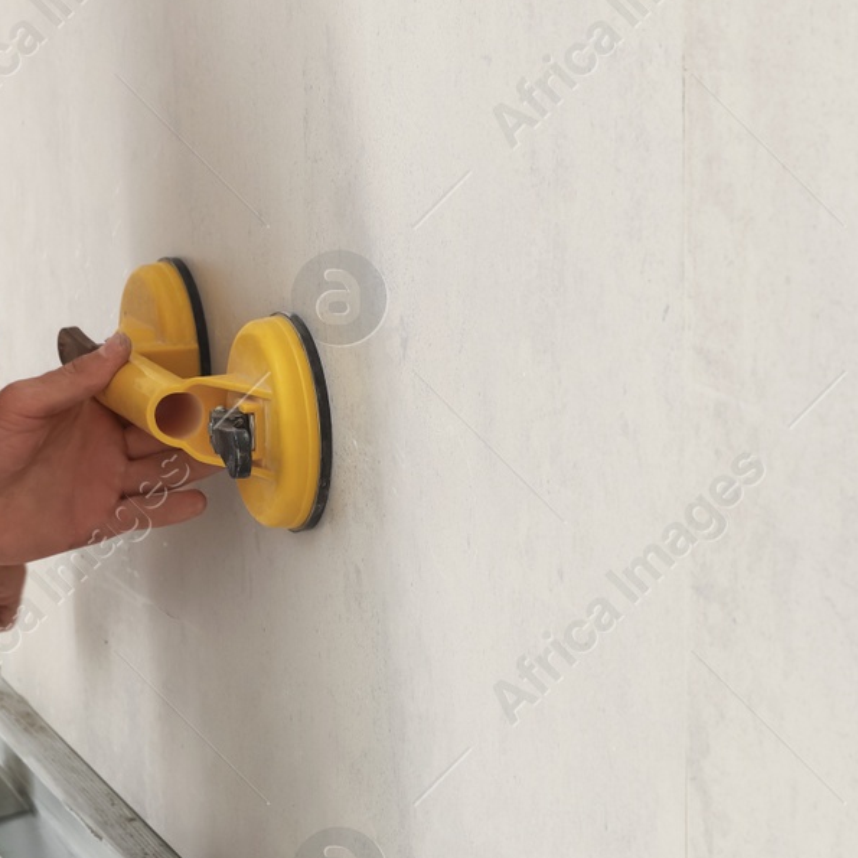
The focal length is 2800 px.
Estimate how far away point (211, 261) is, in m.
1.73
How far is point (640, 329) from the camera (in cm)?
133.7
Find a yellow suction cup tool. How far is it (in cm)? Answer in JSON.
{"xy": [228, 405], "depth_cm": 166.0}
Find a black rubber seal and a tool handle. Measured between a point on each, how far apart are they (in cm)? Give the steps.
Black rubber seal: pixel (320, 423), depth ≈ 161.0 cm
Tool handle: pixel (147, 398), depth ≈ 167.0 cm
Offset in the image plane ≈ 11.1 cm
Depth offset = 167.0 - 161.0 = 6.0 cm
Straight-line distance = sqrt(offset in the image plane^2 + depth offset^2) = sqrt(11.1^2 + 6.0^2) = 12.6 cm
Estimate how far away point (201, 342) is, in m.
1.76
